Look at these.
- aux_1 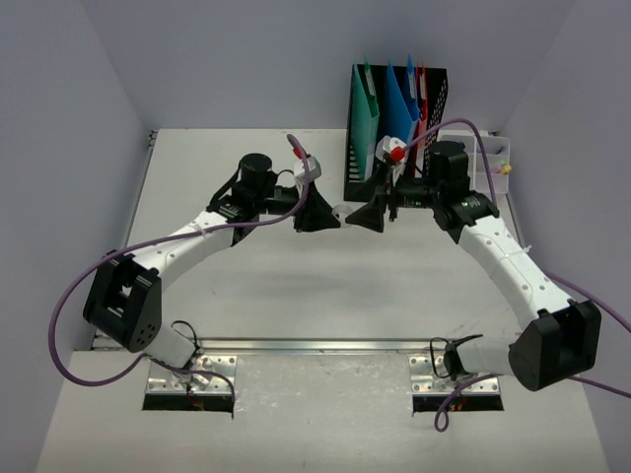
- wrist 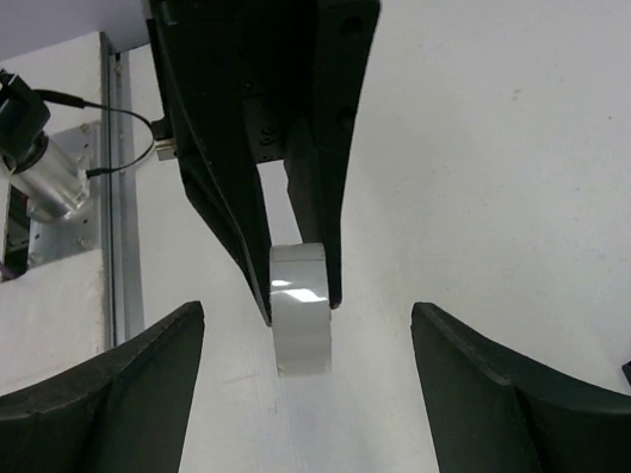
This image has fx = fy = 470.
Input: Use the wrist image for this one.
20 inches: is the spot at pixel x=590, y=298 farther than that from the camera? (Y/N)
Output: N
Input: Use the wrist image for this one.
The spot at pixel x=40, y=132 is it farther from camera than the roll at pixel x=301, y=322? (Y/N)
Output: Y
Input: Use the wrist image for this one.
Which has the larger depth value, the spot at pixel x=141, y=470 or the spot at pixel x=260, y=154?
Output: spot at pixel x=260, y=154
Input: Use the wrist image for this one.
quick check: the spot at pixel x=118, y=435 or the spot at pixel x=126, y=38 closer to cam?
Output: spot at pixel x=118, y=435
